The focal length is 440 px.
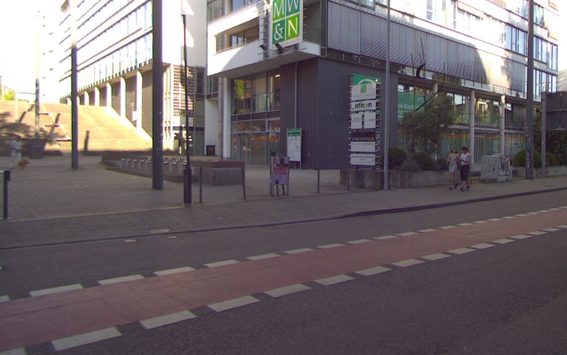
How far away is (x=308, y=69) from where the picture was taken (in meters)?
25.0

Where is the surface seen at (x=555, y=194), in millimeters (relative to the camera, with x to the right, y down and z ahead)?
(10516, 667, 16102)

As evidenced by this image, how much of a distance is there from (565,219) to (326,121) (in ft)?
52.5

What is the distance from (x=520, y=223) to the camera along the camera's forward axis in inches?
376

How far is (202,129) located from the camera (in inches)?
1821

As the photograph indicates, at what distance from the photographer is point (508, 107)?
140 ft

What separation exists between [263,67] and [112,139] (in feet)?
68.7

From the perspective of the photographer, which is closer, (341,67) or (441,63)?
(341,67)

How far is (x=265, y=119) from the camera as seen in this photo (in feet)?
95.2

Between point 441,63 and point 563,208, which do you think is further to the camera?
point 441,63

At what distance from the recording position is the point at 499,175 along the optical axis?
68.9 ft

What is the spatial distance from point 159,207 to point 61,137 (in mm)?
33676

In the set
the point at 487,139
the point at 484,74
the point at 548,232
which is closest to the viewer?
the point at 548,232

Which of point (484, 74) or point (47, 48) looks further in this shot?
point (47, 48)

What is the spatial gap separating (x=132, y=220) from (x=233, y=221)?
2.20 m

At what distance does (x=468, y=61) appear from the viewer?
33.3 metres

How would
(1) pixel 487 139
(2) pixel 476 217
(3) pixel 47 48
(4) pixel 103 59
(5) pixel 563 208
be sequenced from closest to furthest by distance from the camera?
(2) pixel 476 217, (5) pixel 563 208, (1) pixel 487 139, (4) pixel 103 59, (3) pixel 47 48

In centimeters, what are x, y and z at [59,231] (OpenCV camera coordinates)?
(-435, 99, 896)

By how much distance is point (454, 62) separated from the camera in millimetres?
32101

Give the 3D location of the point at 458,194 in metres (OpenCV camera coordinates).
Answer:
(6.34, 0.61, 15.41)

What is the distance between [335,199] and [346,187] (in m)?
2.77

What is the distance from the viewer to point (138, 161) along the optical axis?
22751mm

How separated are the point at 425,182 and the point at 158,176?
11233 millimetres
